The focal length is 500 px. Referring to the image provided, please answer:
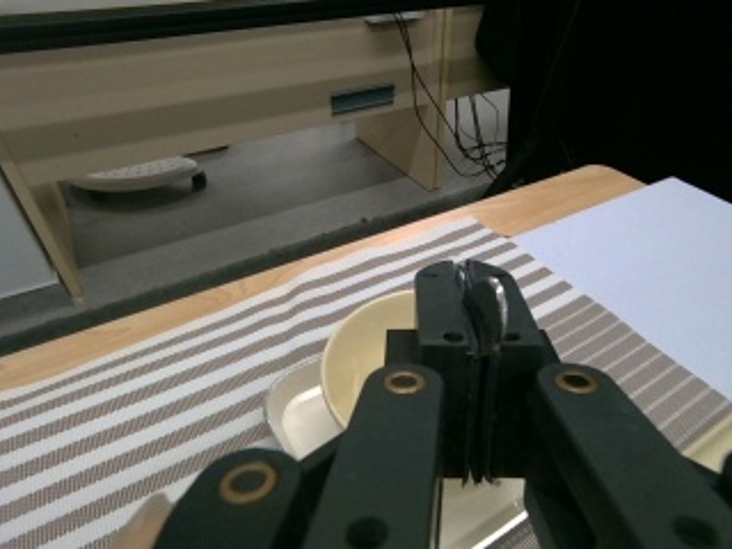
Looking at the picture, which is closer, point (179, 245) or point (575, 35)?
point (575, 35)

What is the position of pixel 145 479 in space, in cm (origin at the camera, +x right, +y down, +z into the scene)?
(-12.2, 11.4, 28.6)

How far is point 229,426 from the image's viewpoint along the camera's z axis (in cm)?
31.1

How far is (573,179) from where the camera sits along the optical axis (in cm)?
59.2

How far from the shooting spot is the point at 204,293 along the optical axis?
0.443 meters

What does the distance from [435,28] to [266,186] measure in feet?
2.569

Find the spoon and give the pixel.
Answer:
(492, 309)

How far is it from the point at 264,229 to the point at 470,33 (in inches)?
35.34

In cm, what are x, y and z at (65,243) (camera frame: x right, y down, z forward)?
(-80.5, -8.3, 140.1)

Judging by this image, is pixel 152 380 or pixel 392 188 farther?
pixel 392 188

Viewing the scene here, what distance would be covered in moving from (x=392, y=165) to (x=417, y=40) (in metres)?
0.544

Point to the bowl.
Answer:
(380, 344)

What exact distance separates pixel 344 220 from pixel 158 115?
0.610m

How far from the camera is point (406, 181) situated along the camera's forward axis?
1833 millimetres

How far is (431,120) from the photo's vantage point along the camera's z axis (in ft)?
5.469

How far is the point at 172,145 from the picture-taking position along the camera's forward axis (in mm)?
1312

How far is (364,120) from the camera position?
79.10 inches

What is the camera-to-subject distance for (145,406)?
325mm

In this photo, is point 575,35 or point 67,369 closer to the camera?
point 67,369
